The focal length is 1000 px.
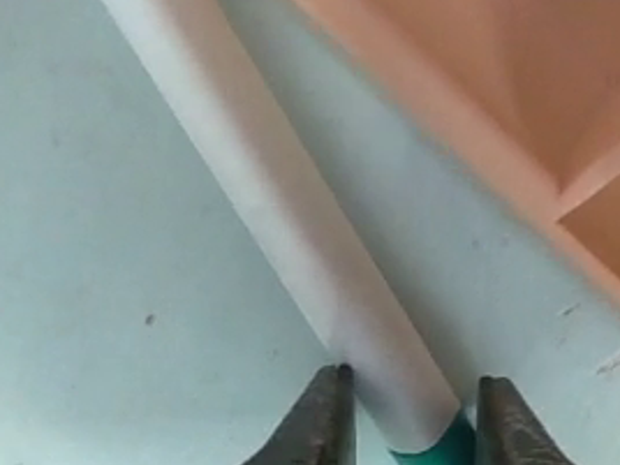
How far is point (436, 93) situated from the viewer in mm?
137

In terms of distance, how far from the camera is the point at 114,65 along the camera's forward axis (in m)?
0.145

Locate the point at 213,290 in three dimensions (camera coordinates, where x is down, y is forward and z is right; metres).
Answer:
(0.009, 0.149, -0.014)

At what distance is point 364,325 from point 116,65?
5.0cm

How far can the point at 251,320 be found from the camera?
5.91 inches

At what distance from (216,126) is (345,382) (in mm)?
39

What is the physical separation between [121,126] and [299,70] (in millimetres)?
26

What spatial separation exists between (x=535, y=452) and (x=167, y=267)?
0.211ft

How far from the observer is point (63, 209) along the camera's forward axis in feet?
0.484

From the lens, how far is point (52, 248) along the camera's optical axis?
5.84 inches

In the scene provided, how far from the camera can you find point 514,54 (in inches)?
5.48

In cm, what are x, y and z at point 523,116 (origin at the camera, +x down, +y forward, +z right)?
(-1.6, 14.0, 3.1)

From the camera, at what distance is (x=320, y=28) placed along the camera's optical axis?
142 millimetres

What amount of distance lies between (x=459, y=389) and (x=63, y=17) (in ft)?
0.258

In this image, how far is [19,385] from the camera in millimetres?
151

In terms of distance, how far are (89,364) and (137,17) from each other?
0.166ft

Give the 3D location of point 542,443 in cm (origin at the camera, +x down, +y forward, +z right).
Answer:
(2.4, 11.1, 2.7)

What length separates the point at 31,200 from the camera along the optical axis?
5.81 inches
